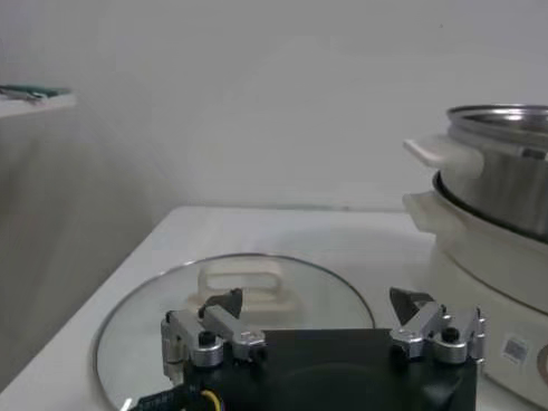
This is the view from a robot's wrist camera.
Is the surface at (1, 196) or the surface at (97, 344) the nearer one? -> surface at (97, 344)
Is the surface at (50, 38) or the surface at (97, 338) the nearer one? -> surface at (97, 338)
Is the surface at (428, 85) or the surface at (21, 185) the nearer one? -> surface at (428, 85)
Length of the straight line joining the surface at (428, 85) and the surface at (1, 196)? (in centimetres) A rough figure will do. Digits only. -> 83
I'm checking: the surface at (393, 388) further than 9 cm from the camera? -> yes
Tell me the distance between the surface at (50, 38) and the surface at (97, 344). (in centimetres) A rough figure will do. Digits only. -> 53
